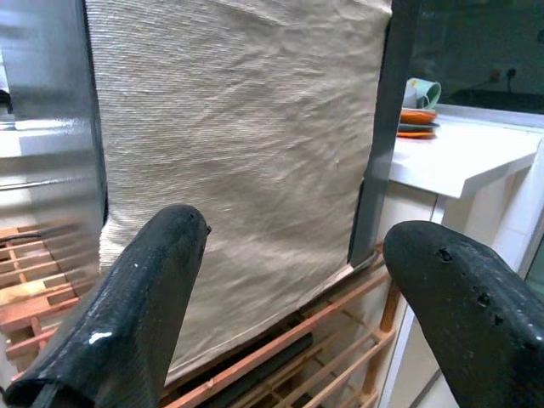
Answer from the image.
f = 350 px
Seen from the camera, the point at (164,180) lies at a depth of 10 in.
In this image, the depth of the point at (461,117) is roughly 38 in.
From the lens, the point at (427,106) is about 36 in away.
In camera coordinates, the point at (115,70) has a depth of 9 in.
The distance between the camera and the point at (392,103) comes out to 17 in.
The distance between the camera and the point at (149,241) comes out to 3 in.
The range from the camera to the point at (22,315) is 15 in.
